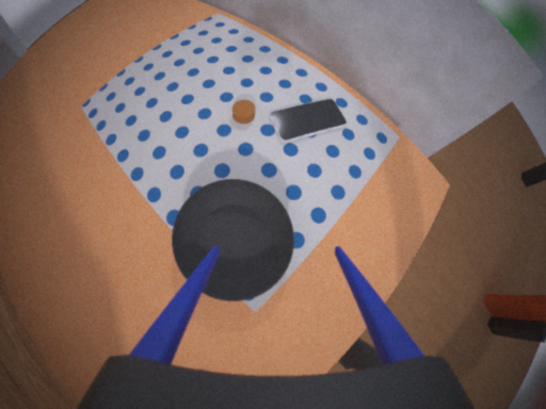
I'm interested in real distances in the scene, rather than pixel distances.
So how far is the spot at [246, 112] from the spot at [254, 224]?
0.20 m.

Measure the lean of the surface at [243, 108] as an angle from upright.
90°.

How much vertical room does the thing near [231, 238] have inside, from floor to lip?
0.04 m.

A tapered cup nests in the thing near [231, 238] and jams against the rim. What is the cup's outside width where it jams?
0.16 m.

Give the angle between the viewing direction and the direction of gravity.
14°.

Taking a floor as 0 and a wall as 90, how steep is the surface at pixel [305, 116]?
0°.

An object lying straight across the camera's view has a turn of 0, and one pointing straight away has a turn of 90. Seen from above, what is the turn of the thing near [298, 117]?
22°.

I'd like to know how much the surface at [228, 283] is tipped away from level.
47°.

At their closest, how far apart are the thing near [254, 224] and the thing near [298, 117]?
0.11 m.

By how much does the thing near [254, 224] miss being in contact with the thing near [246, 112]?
0.13 m.

